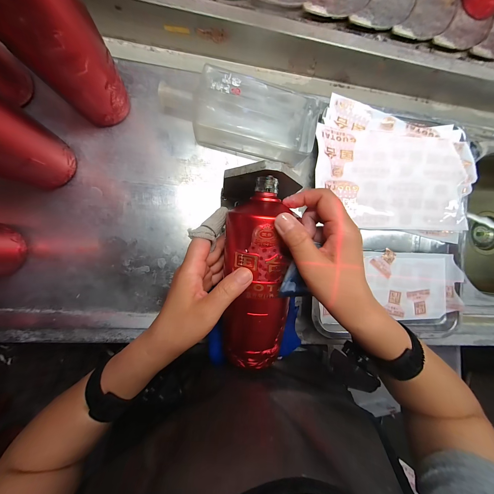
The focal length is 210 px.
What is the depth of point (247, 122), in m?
0.293
